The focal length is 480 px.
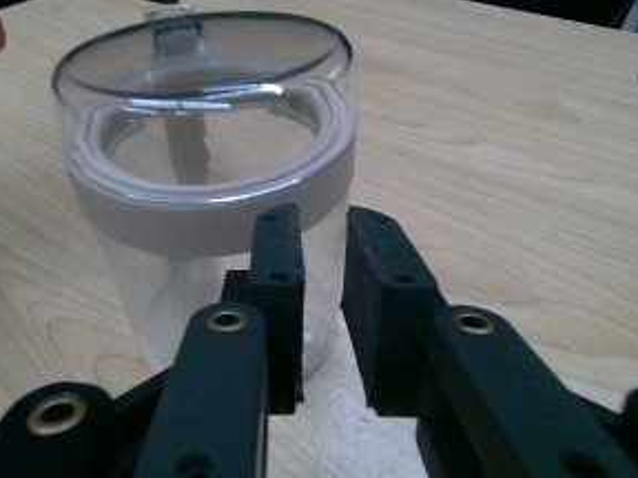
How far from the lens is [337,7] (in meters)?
0.448

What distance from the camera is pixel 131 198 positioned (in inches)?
4.08

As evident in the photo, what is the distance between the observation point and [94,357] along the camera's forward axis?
0.578 feet

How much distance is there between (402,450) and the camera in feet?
0.518

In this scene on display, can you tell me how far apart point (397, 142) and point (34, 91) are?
0.837 feet

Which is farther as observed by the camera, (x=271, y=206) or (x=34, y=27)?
(x=34, y=27)

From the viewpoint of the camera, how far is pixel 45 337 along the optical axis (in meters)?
0.181

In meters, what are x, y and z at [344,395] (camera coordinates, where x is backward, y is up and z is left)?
(-0.171, -0.055, -0.009)

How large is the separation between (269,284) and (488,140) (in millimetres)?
251

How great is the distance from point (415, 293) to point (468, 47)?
36.3cm

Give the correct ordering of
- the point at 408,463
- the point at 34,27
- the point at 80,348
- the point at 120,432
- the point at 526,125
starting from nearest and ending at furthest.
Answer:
the point at 120,432 < the point at 408,463 < the point at 80,348 < the point at 526,125 < the point at 34,27

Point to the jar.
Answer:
[207,175]

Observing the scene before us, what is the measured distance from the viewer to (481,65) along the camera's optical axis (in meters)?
0.364

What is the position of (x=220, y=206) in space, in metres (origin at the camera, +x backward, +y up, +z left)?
(-0.103, 0.007, 0.022)

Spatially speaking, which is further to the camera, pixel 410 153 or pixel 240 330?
pixel 410 153

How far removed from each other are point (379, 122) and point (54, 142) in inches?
7.85

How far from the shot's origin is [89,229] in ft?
0.741

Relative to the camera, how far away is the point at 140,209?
0.104 meters
